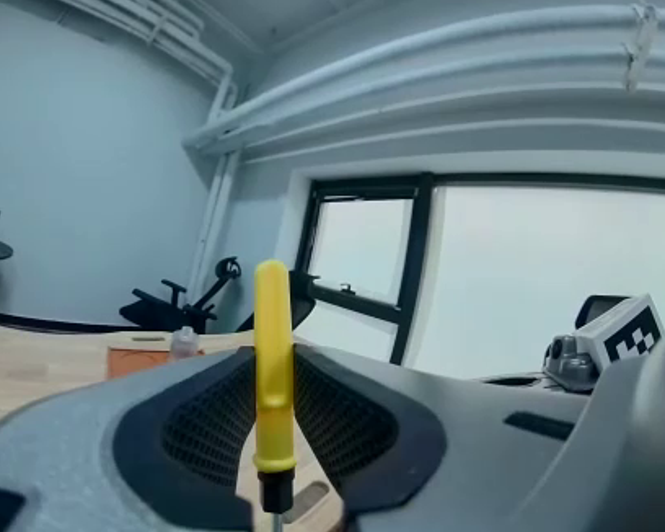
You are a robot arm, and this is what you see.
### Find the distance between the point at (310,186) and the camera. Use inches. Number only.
76.7

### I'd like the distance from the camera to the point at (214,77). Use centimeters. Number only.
171.7

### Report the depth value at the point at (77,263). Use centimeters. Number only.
130.5

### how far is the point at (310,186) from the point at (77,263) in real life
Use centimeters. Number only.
205.4

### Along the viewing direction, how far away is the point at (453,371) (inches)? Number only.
54.9

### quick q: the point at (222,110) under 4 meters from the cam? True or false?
True

